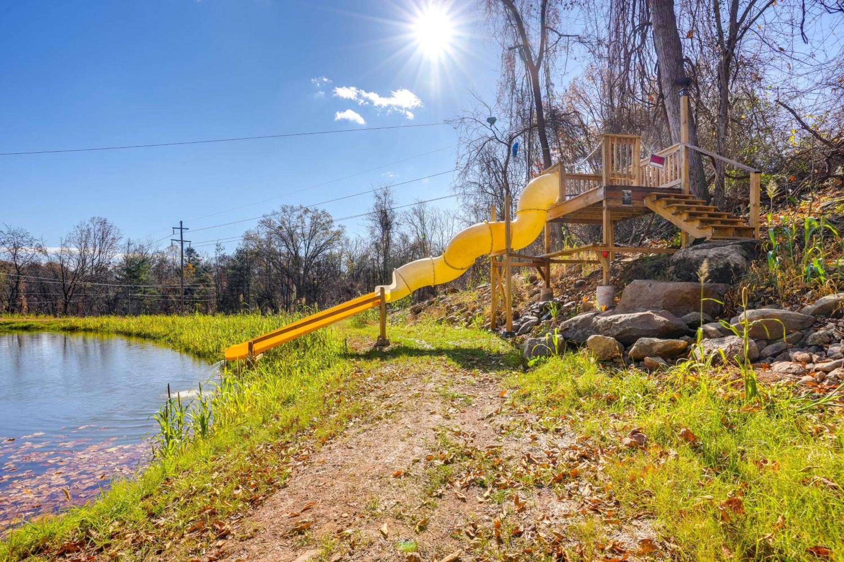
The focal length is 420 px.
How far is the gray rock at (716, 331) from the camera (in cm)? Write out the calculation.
Opposite edges: (702, 336), (732, 332)
Physical span ≈ 31.1 cm
Apparent span = √((732 - 702)² + (336 - 332)²) = 30 px
Distance = focal length × physical span / apparent span = 420 × 31.1 / 30 = 435.4 cm
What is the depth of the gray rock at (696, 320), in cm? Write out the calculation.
Opposite edges: (680, 319), (712, 319)
Physical span ≈ 37.9 cm
Apparent span = 712 - 680 = 32 px
Distance = focal length × physical span / apparent span = 420 × 37.9 / 32 = 497.4 cm
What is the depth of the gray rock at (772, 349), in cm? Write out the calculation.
Opposite edges: (759, 356), (787, 344)
Physical span ≈ 27.6 cm
Apparent span = √((787 - 759)² + (356 - 344)²) = 30 px
Distance = focal length × physical span / apparent span = 420 × 27.6 / 30 = 386.4 cm
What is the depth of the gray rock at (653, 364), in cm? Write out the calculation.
Opposite edges: (641, 363), (667, 363)
Physical span ≈ 26.4 cm
Apparent span = 667 - 641 = 26 px
Distance = focal length × physical span / apparent span = 420 × 26.4 / 26 = 426.5 cm
